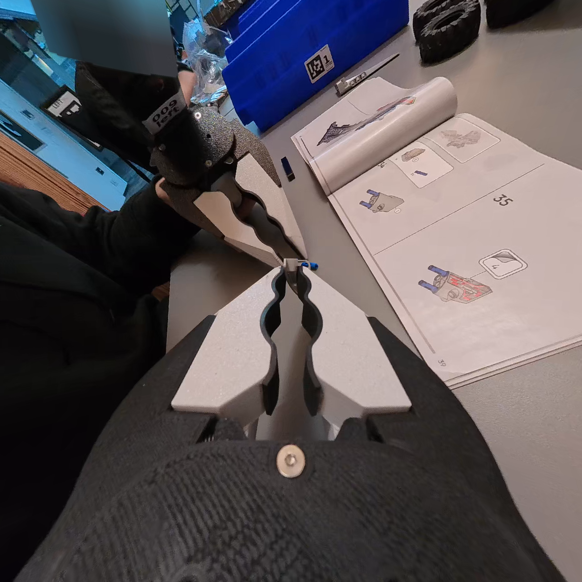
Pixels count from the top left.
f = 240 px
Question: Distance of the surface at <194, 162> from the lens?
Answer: About 21 centimetres from the camera.

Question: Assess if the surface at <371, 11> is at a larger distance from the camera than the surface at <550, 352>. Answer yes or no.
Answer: Yes

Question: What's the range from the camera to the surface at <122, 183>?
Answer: Around 468 centimetres.

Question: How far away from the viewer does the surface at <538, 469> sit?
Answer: That's 10 centimetres.

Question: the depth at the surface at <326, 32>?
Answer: I'd estimate 35 centimetres.

